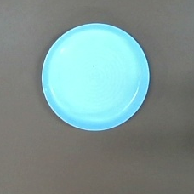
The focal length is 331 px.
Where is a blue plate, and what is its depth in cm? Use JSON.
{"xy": [95, 76], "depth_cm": 58.6}
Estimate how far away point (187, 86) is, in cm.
58.8
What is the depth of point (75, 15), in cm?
57.6
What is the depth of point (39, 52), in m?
0.589
